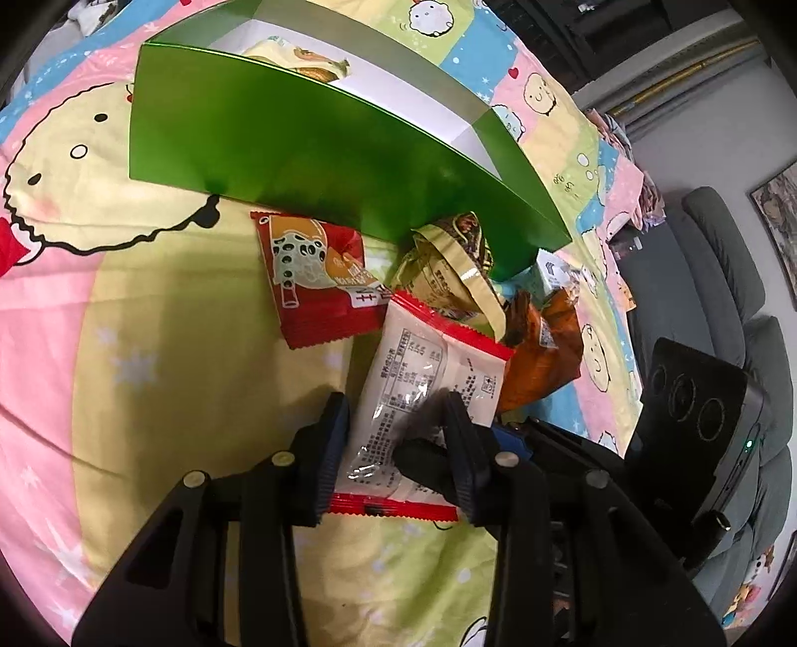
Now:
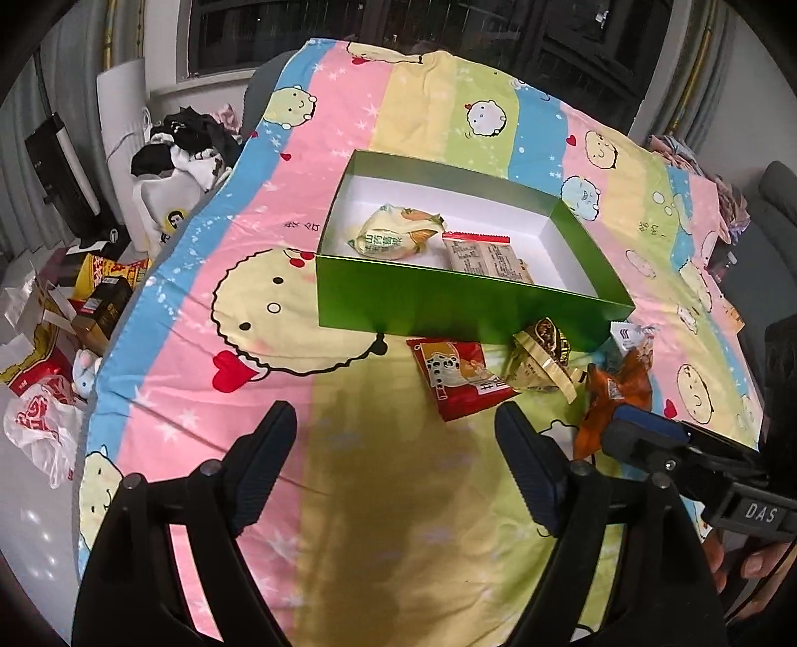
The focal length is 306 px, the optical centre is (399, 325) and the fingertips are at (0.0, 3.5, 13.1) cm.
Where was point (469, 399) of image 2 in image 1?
[335, 313]
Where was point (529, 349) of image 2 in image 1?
[442, 248]
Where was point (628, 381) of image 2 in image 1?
[558, 327]
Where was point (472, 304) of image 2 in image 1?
[360, 176]
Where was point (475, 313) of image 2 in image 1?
[361, 192]
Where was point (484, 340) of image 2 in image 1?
[367, 231]
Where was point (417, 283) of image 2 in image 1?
[282, 109]
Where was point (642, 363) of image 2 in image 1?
[572, 308]
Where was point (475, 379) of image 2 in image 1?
[347, 283]
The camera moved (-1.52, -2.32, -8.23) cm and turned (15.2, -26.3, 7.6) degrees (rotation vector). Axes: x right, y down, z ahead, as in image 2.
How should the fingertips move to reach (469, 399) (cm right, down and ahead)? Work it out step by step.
In image 1: (335, 313)
Lens distortion: too large to triangulate
Depth by eye ≈ 19.2 cm
Right of the camera ≈ 4.6 cm
Down from the camera ≈ 4.8 cm
Offset = (right, down, depth) − fingertips = (4.6, 4.8, 19.2) − (0.0, 3.5, 13.1) = (4.6, 1.3, 6.1) cm
Between the fingers? no
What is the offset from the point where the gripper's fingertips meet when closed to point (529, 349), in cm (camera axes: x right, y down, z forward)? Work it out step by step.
In image 1: (442, 248)
Lens distortion: too large to triangulate
Depth by eye ≈ 19.8 cm
Right of the camera ≈ 9.0 cm
Down from the camera ≈ 1.6 cm
Offset = (right, down, depth) − fingertips = (9.0, 1.6, 19.8) − (0.0, 3.5, 13.1) = (9.0, -1.9, 6.7) cm
Between the fingers? no
